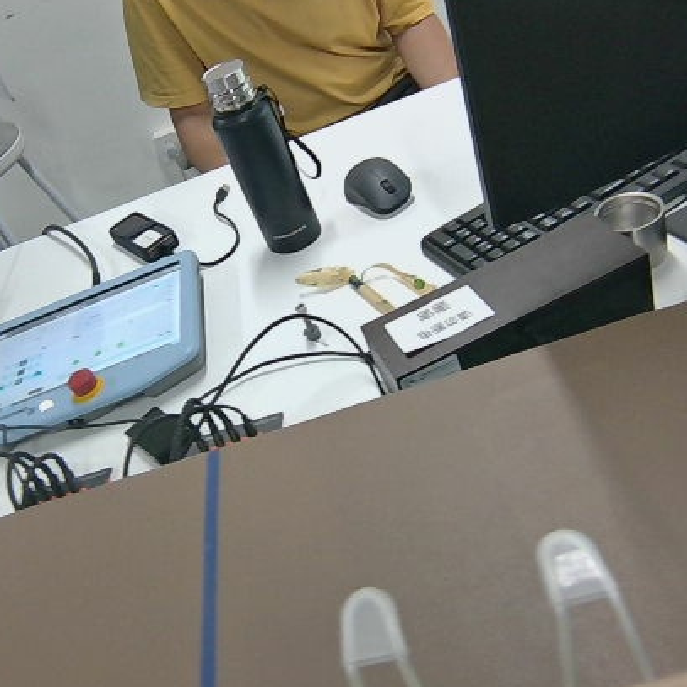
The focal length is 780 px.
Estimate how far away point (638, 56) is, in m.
0.536
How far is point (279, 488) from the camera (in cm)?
52.3
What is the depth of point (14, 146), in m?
1.844
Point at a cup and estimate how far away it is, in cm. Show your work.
Position in the image: (632, 213)
Opposite edges: (615, 196), (666, 242)
Apparent size = √((666 - 615)² + (242 - 196)²) = 69 px
Real size ≈ 6.0 cm
Depth = focal length × real size / apparent size = 780 × 6.0 / 69 = 67.8 cm
